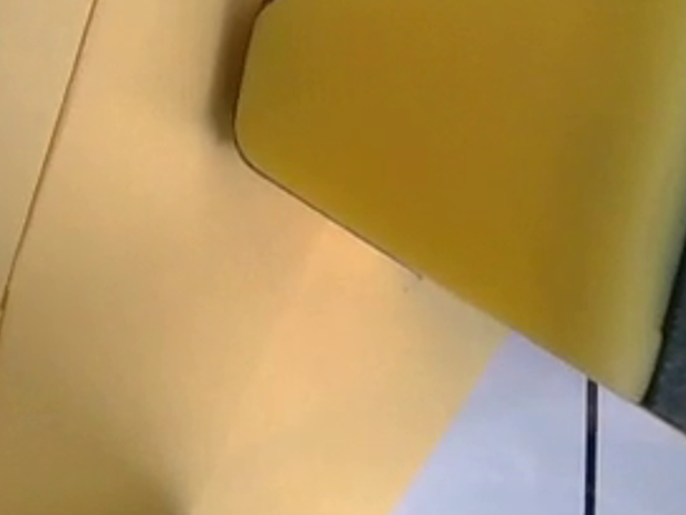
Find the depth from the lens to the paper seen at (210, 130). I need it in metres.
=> 0.091
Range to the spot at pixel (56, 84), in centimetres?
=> 7.7
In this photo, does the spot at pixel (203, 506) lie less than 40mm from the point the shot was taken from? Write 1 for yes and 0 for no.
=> 0
